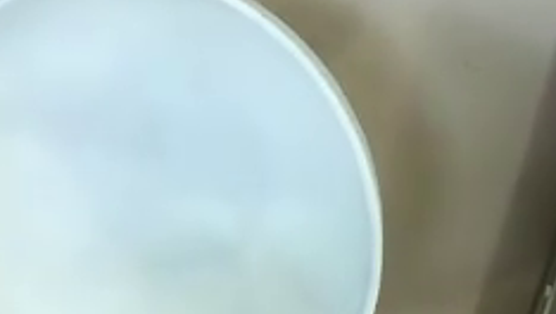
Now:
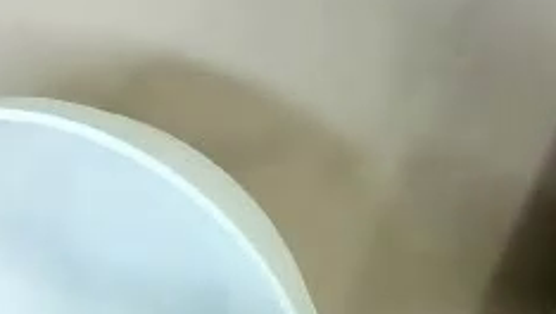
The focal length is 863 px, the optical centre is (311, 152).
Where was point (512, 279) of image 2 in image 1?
[531, 178]
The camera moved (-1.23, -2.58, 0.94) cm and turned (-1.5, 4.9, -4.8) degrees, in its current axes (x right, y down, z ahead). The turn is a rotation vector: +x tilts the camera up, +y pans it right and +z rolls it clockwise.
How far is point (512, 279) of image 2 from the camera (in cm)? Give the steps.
Match in image 1: (531, 178)
Lens distortion: small
Corrected for the turn = (531, 178) rotated by (1.5, -4.9, 4.8) degrees = (452, 170)
Parallax in y = 170 - 279 = -109 px
Pixels from centre = 170 - 152 = 18 px
Depth = (focal length * move down - pixels from centre * move ahead) / parallax = (863 * (-2.58) - 18 * 0.94) / (-109) = (-2226.54 - 16.92) / (-109) = -2243.46 / (-109) = 20.6 cm
